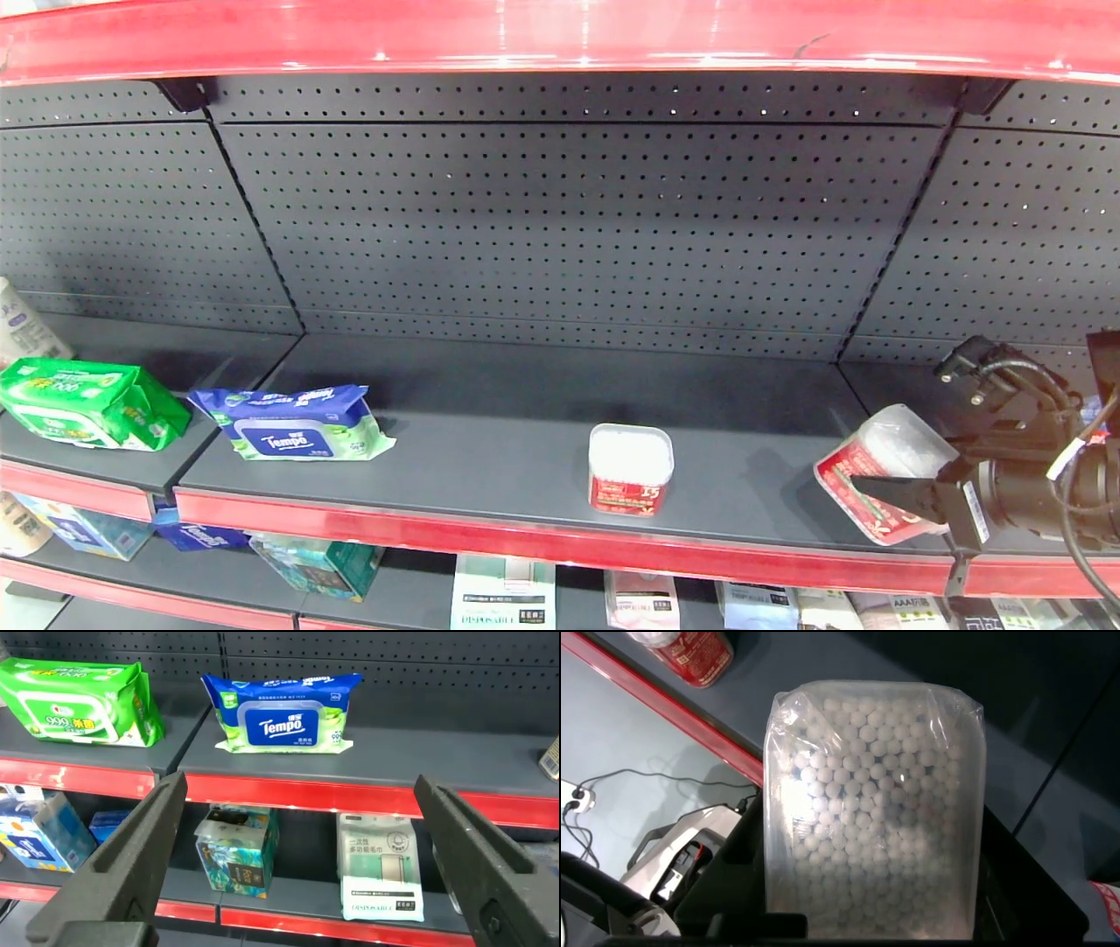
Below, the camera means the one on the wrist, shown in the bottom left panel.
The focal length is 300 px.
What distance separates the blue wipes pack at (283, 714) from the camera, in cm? 39.2 cm
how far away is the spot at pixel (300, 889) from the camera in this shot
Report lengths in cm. 72.1 cm
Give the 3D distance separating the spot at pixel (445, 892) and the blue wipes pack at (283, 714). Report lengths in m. 0.613 m
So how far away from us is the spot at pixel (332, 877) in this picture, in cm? 74.9 cm
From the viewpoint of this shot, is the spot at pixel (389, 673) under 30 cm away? no
